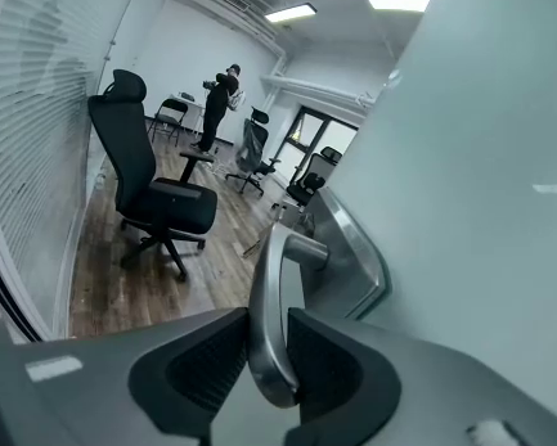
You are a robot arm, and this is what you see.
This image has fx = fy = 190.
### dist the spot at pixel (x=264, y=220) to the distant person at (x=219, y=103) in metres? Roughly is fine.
1.9 m.

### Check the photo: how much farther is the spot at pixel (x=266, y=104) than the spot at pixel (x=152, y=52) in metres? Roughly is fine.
1.7 m.

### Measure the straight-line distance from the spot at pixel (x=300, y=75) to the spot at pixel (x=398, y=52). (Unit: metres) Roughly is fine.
1.9 m.

